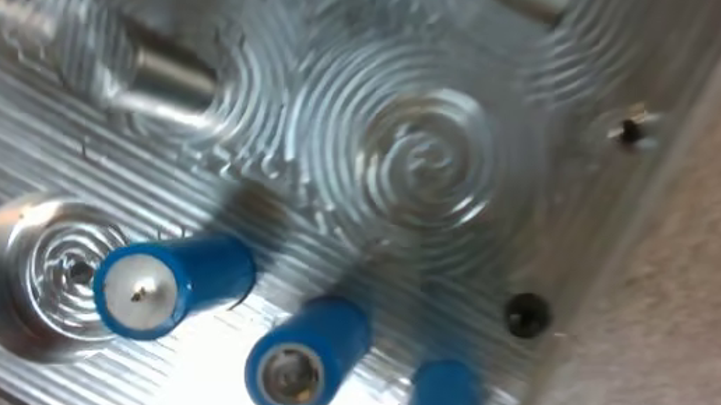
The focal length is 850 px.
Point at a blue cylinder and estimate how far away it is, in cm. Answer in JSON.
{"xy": [150, 284], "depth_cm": 15.4}
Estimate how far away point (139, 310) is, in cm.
15.4
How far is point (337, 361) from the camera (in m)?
0.154
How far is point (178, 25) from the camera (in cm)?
19.4
